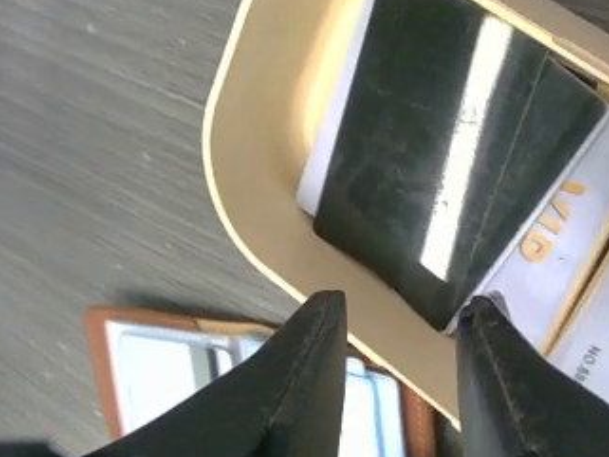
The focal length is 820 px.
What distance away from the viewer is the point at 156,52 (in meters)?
0.307

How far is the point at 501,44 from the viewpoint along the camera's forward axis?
20.6 centimetres

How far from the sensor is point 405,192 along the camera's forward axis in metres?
0.235

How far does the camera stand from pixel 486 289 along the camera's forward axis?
0.227m

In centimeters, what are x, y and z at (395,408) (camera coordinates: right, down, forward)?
(3.0, 5.8, 26.4)

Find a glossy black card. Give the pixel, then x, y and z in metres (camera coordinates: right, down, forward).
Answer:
(444, 154), at (0.039, -0.020, 0.225)

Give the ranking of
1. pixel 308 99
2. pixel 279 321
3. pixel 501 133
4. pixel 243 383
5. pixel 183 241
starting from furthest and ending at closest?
pixel 183 241
pixel 279 321
pixel 308 99
pixel 501 133
pixel 243 383

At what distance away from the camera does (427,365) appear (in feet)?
0.761

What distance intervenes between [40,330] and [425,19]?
257 millimetres

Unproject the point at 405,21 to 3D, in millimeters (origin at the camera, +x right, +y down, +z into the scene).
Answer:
(28, -57, 222)

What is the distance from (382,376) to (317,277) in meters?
0.045

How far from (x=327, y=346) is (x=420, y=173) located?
0.121m

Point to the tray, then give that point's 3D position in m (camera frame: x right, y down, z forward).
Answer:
(243, 118), at (-0.017, -0.032, 0.246)

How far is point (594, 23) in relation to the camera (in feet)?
0.680

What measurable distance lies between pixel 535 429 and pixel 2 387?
1.282 ft

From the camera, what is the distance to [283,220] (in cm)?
25.4

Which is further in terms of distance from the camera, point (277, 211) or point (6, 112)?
point (6, 112)

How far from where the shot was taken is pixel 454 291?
0.766 ft

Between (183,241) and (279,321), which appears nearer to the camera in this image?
(279,321)
